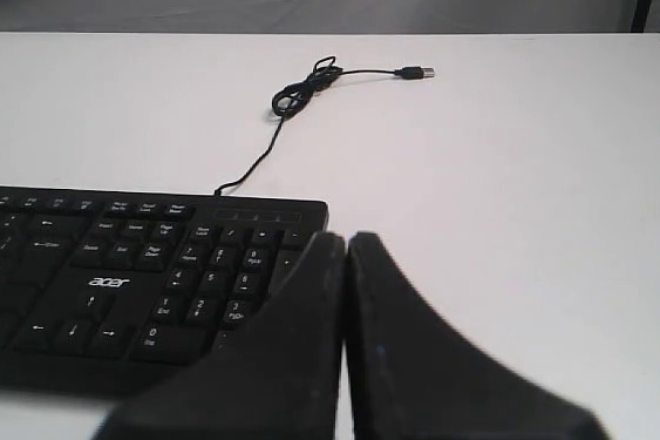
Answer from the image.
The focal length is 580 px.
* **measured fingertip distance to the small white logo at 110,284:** 8.6 inches.
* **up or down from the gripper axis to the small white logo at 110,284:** Down.
